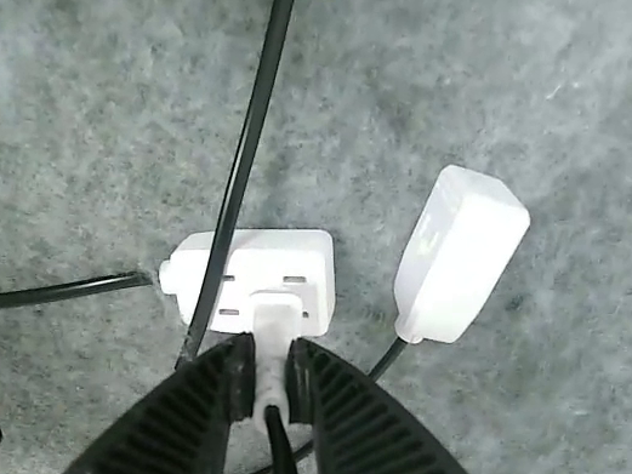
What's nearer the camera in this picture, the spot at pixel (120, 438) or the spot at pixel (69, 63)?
spot at pixel (120, 438)

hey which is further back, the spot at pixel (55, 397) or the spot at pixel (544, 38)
spot at pixel (55, 397)

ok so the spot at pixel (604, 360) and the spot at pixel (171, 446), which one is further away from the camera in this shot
spot at pixel (604, 360)

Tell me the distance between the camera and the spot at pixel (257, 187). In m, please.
0.174

